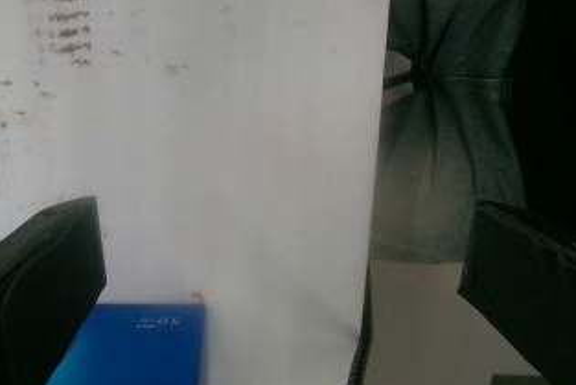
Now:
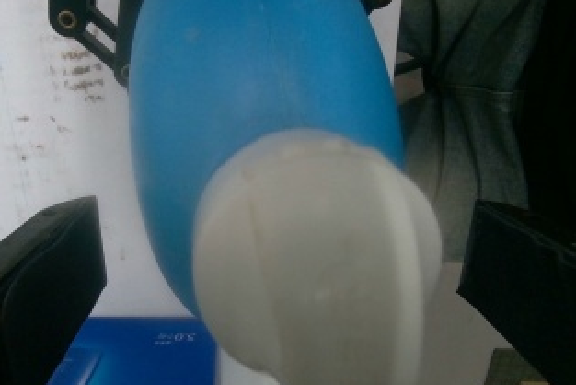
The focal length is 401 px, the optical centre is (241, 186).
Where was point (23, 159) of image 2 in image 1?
[2, 126]
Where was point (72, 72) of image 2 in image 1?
[59, 35]
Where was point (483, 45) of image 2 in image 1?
[470, 35]
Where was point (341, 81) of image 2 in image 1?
moved
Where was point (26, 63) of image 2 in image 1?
[12, 25]
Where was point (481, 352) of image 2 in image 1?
[479, 380]
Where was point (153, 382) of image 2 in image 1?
[133, 363]
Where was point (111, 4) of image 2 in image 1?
out of view
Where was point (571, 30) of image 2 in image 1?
[556, 13]
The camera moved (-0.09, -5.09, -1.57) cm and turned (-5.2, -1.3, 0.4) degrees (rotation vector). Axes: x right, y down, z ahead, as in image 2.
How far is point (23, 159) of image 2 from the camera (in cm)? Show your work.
Same point in image 1: (2, 126)
Lens distortion: small
Without the rotation = (2, 126) rotated by (5.2, 1.3, -0.4) degrees = (10, 91)
Shift in y = 91 − 159 = -68 px
Pixels from centre = 91 − 186 = -95 px
Depth = (focal length × move down − pixels from centre × move ahead) / shift = (401 × (-5.09) − (-95) × (-1.57)) / (-68) = (-2041.09 − 149.15) / (-68) = -2190.24 / (-68) = 32.2 cm
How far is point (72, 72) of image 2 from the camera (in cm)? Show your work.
Same point in image 1: (59, 35)
Lens distortion: small
Without the rotation = (59, 35) rotated by (5.2, 1.3, -0.4) degrees = (62, -5)
Shift in y = -5 − 72 = -77 px
Pixels from centre = -5 − 186 = -191 px
Depth = (focal length × move down − pixels from centre × move ahead) / shift = (401 × (-5.09) − (-191) × (-1.57)) / (-77) = (-2041.09 − 299.87) / (-77) = -2340.96 / (-77) = 30.4 cm
